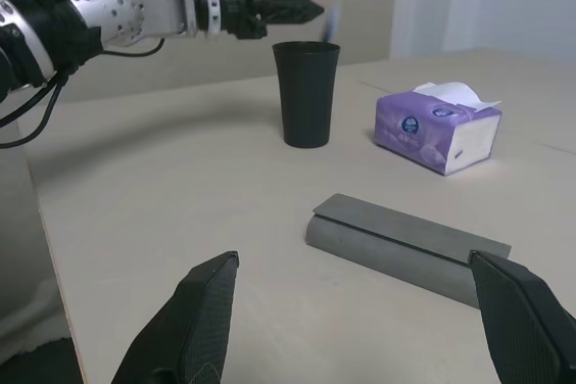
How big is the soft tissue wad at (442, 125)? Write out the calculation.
Actual size ≈ 15.1 cm
Opposite edges: (378, 104), (492, 142)
Apparent size = √((492 − 378)² + (142 − 104)²) = 120 px
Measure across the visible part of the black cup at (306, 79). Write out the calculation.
Actual size ≈ 13.3 cm
Opposite edges: (306, 42), (306, 147)
Apparent size = 147 − 42 = 105 px
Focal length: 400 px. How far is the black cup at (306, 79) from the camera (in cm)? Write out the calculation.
Depth = focal length × actual size / apparent size = 400 × 13.3 / 105 = 50.7 cm
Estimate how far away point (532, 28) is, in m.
1.140
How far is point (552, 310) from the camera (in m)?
0.091
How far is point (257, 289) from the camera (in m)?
0.310
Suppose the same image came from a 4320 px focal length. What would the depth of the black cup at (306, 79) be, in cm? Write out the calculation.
Depth = focal length × actual size / apparent size = 4320 × 13.3 / 105 = 547.2 cm
